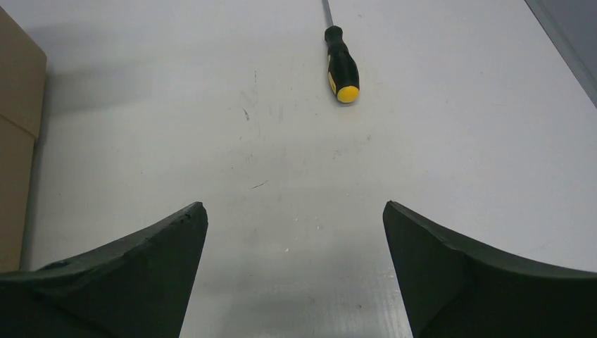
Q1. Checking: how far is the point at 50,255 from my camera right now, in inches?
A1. About 8.6in from the camera.

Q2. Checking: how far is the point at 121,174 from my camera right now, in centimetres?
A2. It's roughly 24.4cm from the lens.

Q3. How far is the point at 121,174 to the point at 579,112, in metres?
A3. Around 0.380m, point to point.

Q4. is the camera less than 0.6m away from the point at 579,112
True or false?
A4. True.

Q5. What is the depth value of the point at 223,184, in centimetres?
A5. 23.6cm from the camera.

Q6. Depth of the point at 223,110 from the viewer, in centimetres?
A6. Depth: 26.7cm.

